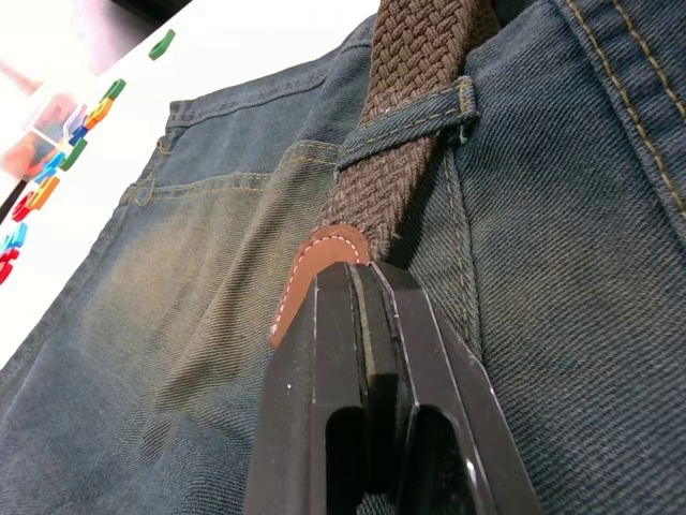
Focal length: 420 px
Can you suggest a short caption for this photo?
Gripper at the tip of a woven belt
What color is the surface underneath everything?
The surface is white.
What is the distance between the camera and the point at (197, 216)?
23.8 centimeters.
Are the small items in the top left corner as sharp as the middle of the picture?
No, they look blurrier.
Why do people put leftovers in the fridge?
The cold slows the growth of bacteria, so the food stays safe to eat for longer.
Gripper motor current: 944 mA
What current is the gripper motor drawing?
The gripper motor is drawing 944 mA.
